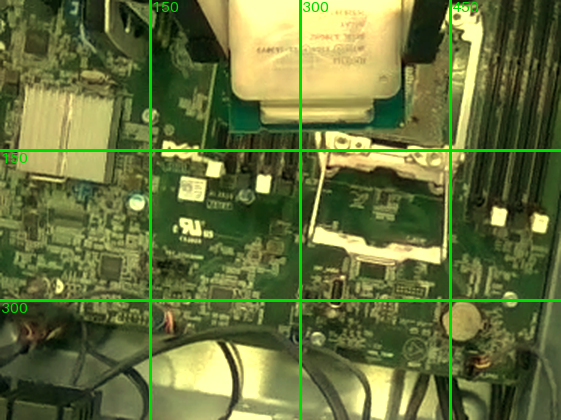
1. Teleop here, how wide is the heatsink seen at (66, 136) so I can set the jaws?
4.5 cm.
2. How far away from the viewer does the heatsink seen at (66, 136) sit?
30.3 cm.
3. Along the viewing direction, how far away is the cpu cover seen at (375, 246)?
31.7 cm.
